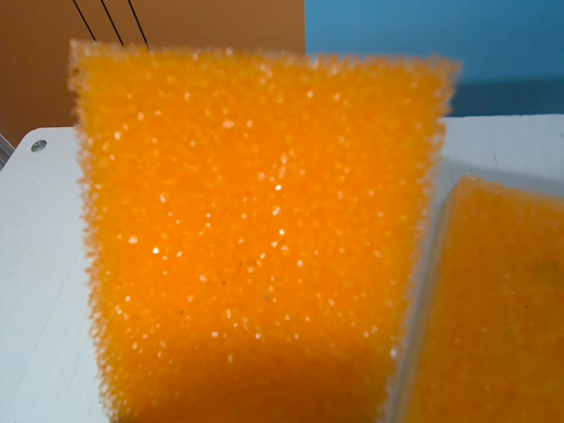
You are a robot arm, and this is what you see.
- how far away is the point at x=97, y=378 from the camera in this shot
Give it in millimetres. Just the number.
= 140
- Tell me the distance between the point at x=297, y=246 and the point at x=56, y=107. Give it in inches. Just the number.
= 24.5
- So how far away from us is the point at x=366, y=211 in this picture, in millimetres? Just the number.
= 65
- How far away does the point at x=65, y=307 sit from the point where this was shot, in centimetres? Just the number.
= 16.1
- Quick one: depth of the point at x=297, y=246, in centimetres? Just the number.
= 6.4
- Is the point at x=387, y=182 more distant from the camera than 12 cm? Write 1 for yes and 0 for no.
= 0
